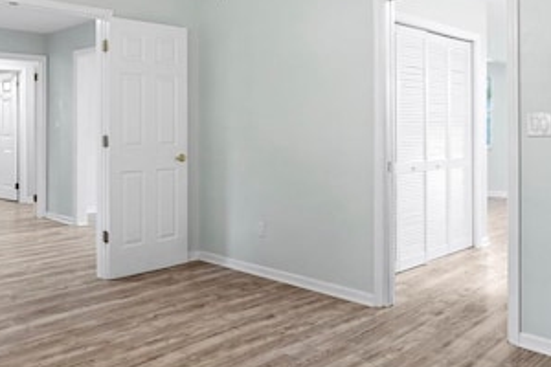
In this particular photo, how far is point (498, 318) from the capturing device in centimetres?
390

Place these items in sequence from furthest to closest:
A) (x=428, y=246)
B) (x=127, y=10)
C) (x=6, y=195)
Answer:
(x=6, y=195)
(x=428, y=246)
(x=127, y=10)

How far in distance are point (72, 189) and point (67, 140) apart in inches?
25.5

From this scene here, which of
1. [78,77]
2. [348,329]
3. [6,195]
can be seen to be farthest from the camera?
[6,195]

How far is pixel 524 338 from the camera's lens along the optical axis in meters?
3.44

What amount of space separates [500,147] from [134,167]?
7.75m

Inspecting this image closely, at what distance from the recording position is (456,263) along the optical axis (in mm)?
5349

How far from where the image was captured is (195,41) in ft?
16.7

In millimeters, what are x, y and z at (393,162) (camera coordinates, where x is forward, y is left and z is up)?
(4014, -810, 164)

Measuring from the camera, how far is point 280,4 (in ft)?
14.5

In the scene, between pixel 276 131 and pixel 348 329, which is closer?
pixel 348 329

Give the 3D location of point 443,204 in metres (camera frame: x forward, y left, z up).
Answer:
(5.53, -1.56, -0.17)

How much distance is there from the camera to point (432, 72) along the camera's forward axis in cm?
524

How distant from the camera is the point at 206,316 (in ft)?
12.5

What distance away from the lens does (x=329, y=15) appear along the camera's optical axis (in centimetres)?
412

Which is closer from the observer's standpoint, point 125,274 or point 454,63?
point 125,274

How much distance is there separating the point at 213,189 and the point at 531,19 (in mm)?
2985

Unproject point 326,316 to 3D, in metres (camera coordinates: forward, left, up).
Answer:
(3.89, -0.31, -0.85)

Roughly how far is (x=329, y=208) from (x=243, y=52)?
154cm

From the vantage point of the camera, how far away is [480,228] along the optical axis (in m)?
6.02

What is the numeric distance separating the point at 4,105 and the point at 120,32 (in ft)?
18.4

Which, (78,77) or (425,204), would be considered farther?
(78,77)

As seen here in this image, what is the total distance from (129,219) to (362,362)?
228 centimetres
